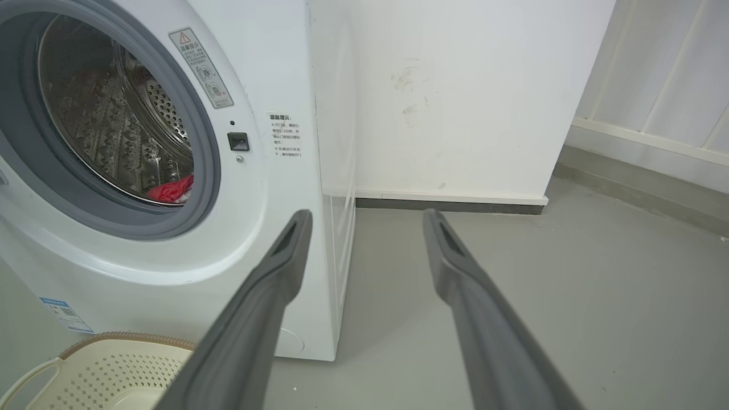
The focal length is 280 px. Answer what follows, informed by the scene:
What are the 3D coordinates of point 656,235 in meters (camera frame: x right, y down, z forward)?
(1.009, 0.117, 0.914)

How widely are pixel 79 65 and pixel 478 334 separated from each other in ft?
2.543

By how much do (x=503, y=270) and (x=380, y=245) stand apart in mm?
368

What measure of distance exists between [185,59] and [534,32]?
0.832m

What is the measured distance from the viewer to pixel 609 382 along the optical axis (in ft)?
1.748

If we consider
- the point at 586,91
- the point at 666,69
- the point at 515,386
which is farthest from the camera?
the point at 586,91

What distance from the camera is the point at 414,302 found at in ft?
2.353

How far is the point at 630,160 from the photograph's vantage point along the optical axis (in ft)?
4.150

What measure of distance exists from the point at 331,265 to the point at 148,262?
31.5 centimetres

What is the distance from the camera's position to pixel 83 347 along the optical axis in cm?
45.6

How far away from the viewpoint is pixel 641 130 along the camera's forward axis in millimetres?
1155

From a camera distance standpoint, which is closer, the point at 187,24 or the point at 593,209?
the point at 187,24

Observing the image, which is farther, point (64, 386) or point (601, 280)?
point (601, 280)

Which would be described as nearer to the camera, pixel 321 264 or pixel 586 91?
pixel 321 264

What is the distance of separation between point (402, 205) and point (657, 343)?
0.763 m

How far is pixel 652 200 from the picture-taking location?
1.033 metres

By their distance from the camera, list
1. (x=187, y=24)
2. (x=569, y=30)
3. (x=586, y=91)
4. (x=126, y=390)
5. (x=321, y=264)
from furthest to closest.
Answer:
(x=586, y=91) → (x=569, y=30) → (x=126, y=390) → (x=321, y=264) → (x=187, y=24)

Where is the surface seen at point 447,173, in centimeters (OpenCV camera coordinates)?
(29.8, -9.6, 97.3)

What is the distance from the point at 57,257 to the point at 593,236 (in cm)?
137.6

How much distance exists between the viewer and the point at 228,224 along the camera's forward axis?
0.409m

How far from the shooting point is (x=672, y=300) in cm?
69.0

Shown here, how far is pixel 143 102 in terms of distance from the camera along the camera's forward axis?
2.332 feet

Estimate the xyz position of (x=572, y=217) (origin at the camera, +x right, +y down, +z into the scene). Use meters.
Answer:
(0.773, 0.058, 1.012)
